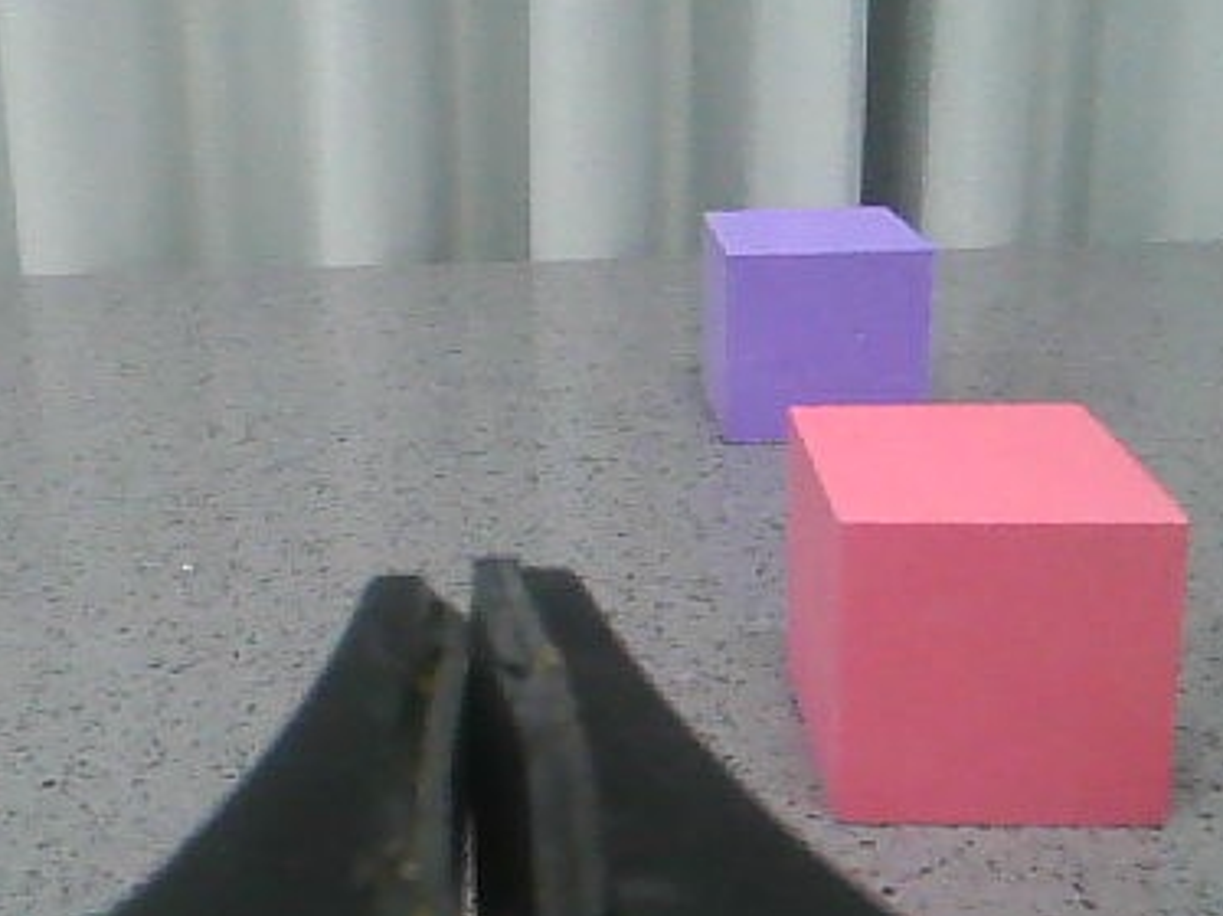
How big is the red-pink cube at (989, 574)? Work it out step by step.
Physical size ~ 8.2 cm
Edge pixels: (989, 407), (989, 822)
Size in the image = 822 - 407 = 415 px
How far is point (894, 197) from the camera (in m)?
0.740
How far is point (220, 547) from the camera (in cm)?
42.7
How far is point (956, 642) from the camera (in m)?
0.286
